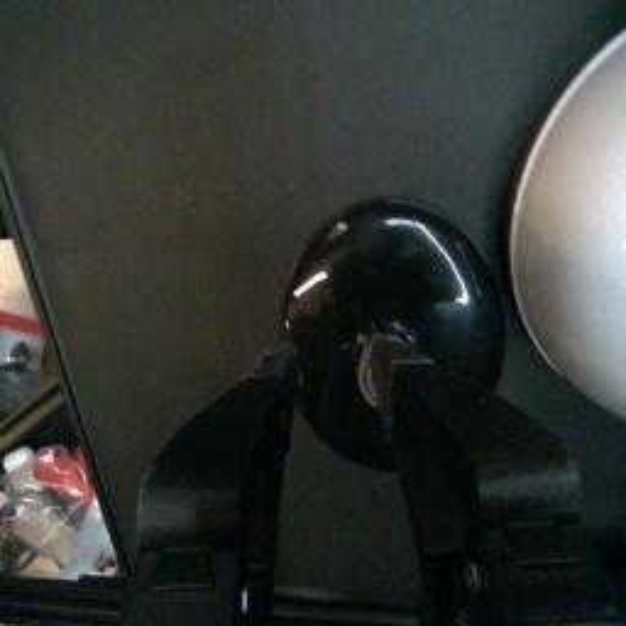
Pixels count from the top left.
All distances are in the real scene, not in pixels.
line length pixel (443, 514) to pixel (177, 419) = 16.9 cm
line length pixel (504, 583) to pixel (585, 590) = 1.3 cm
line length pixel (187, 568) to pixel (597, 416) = 21.3 cm
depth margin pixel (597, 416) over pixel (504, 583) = 13.2 cm
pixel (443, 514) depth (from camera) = 10.5 cm
